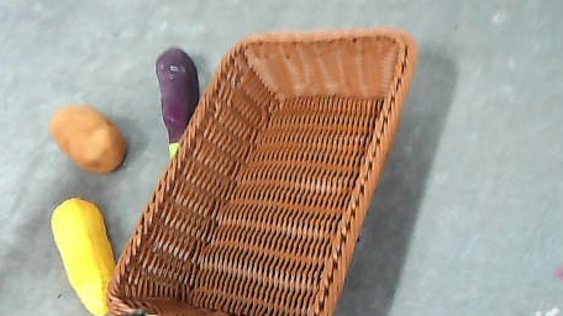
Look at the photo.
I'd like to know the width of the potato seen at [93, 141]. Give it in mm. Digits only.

52

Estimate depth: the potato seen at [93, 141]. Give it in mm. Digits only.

551

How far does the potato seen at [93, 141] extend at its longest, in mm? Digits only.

81

